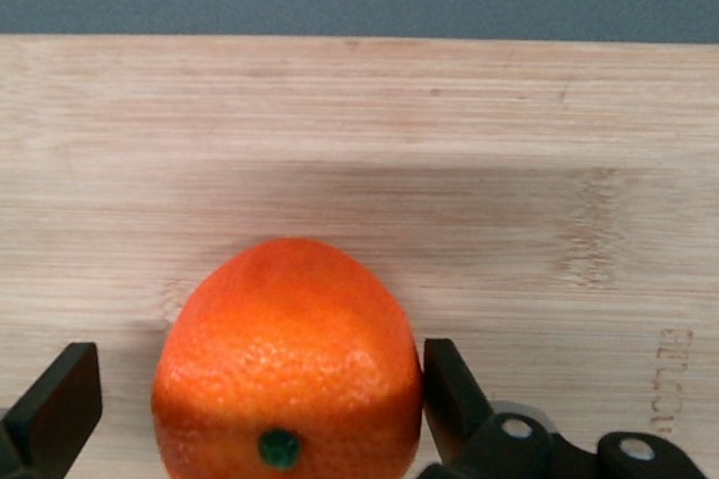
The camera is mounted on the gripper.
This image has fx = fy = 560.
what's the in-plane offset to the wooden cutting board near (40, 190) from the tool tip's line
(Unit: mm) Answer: Left by 68 millimeters, up by 55 millimeters.
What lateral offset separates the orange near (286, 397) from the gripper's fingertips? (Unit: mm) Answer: Right by 8 millimeters.
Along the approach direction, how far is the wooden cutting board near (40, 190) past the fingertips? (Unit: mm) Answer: Approx. 8 millimeters.
